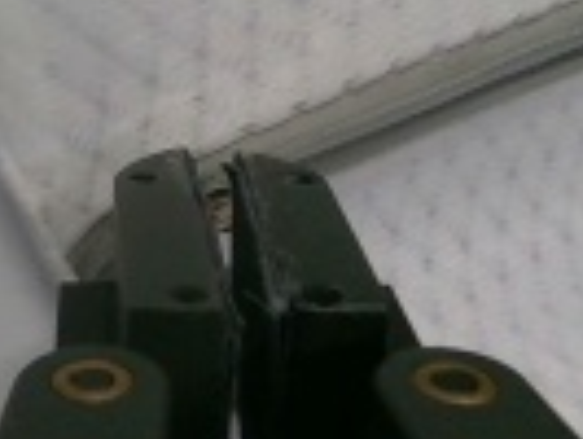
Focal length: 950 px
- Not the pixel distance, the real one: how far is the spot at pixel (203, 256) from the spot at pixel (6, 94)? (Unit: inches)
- It comes to 1.8 inches.
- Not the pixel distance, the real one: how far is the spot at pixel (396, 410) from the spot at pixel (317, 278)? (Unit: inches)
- It comes to 0.6 inches.
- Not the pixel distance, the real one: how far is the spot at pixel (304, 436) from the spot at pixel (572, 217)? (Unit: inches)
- It comes to 4.0 inches.
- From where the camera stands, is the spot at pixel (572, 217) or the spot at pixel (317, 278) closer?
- Going with the spot at pixel (317, 278).
